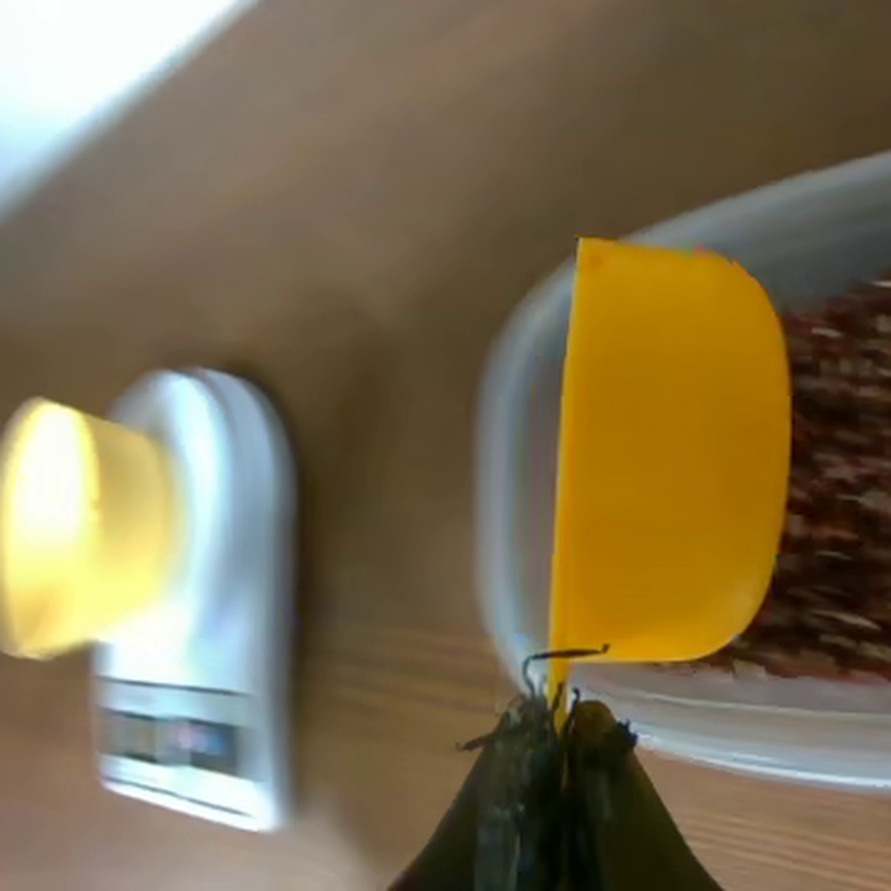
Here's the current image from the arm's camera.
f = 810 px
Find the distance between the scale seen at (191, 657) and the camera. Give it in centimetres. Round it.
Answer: 39 cm
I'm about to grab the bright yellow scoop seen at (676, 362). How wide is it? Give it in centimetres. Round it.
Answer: 3 cm
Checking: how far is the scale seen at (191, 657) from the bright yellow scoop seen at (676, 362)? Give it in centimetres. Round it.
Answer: 36 cm
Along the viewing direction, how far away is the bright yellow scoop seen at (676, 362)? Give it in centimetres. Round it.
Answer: 12 cm
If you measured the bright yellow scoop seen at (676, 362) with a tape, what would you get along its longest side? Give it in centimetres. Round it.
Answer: 6 cm
